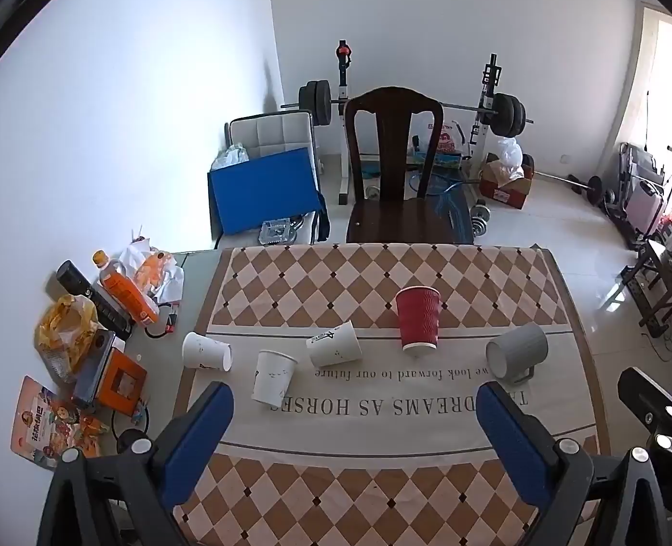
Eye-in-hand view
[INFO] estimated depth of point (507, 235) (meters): 1.787
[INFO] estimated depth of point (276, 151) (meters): 1.323
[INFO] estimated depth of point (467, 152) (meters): 1.969
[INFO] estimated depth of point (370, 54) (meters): 1.728
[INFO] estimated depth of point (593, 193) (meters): 2.005
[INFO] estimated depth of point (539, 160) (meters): 2.160
